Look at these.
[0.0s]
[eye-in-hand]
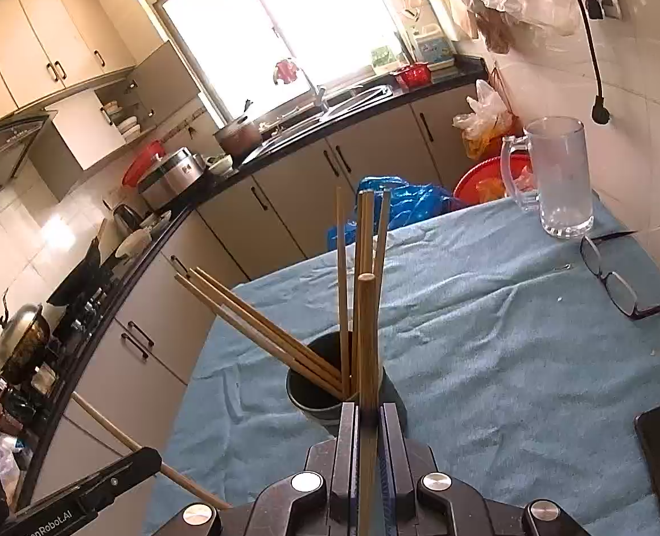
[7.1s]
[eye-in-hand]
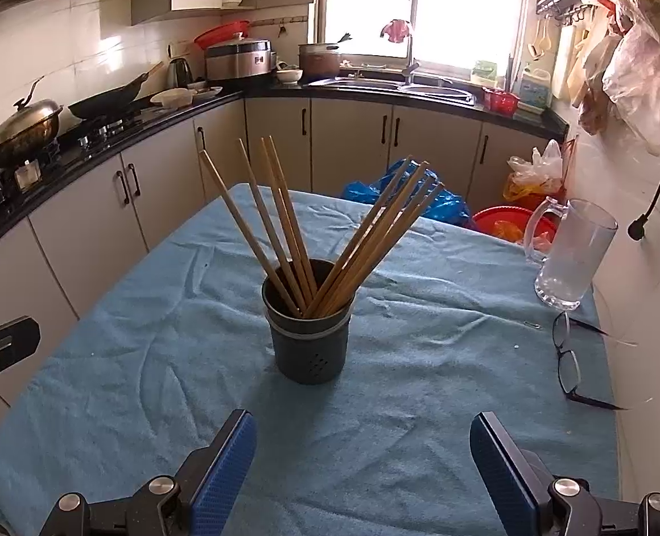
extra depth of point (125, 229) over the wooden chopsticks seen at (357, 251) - 80.1 cm
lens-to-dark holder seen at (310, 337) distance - 28.9 cm
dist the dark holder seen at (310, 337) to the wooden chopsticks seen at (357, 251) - 8.3 cm
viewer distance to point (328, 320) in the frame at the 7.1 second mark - 28.1 cm
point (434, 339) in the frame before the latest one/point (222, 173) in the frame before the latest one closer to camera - point (434, 339) in the frame before the latest one
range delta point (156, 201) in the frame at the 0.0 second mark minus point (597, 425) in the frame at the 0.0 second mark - 137.9 cm
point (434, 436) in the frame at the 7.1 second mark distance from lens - 29.0 cm
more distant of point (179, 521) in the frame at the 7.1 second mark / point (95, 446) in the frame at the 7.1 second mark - point (95, 446) in the frame at the 7.1 second mark
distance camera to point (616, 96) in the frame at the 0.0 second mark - 39.1 cm
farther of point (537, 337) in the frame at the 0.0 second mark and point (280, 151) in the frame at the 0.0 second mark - point (280, 151) in the frame at the 0.0 second mark
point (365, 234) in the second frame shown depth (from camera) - 30.4 cm
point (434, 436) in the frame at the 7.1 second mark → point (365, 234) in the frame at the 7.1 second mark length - 19.8 cm
